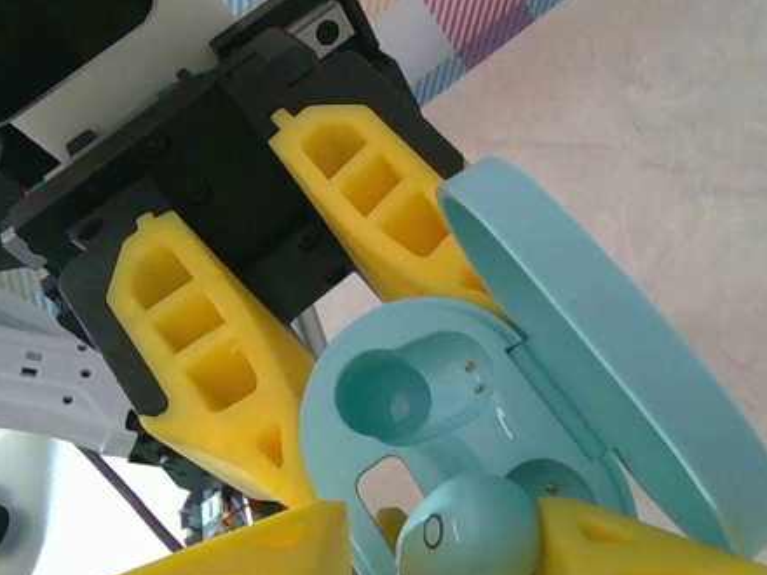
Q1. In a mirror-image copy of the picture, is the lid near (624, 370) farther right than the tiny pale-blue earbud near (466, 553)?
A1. no

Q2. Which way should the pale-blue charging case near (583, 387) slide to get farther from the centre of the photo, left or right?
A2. right

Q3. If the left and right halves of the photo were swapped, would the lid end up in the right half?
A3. no

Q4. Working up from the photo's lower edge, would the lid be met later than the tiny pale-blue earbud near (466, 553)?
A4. yes

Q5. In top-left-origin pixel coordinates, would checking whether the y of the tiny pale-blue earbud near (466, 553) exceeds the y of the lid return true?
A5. yes

